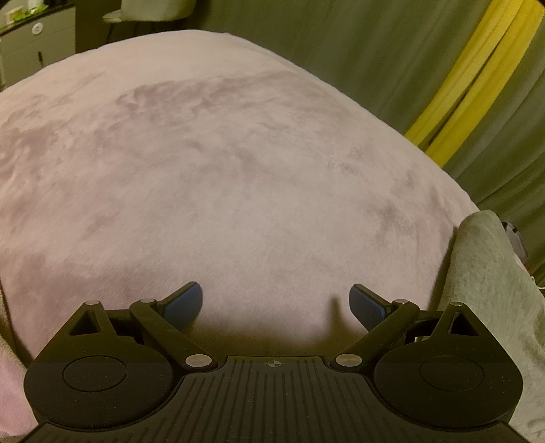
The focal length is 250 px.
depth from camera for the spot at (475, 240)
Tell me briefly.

The spot at (475, 240) sits 23.1 centimetres from the camera.

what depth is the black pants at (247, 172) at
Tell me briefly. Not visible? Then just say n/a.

n/a

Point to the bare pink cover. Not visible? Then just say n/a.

(204, 170)

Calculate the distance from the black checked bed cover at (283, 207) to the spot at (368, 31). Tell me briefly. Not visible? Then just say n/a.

n/a

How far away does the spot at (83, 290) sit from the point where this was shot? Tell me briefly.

The spot at (83, 290) lies at roughly 11.6 centimetres from the camera.

